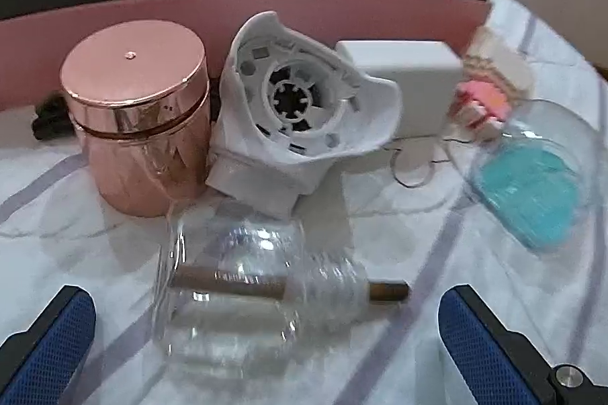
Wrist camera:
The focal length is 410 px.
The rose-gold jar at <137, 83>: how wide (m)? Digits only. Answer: 0.041
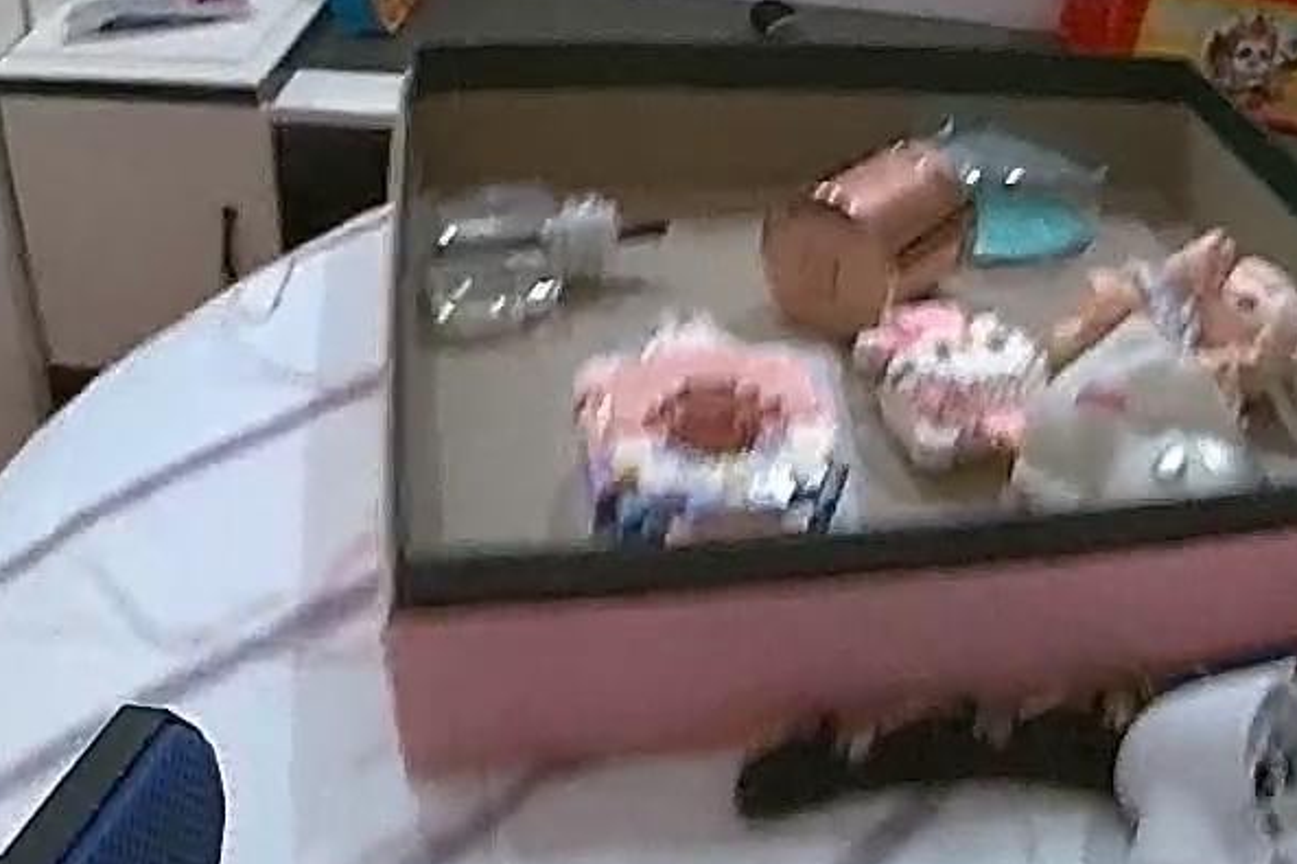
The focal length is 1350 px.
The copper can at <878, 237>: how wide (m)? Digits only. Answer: 0.040
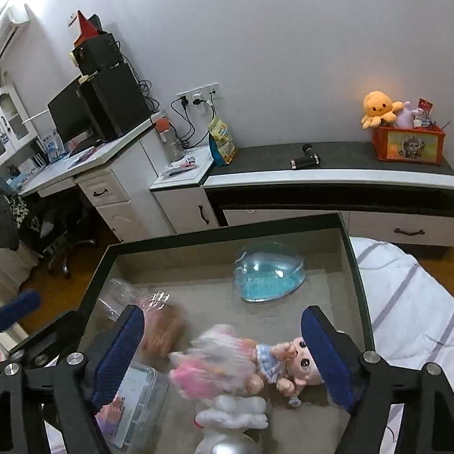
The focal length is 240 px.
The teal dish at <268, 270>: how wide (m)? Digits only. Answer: 0.071
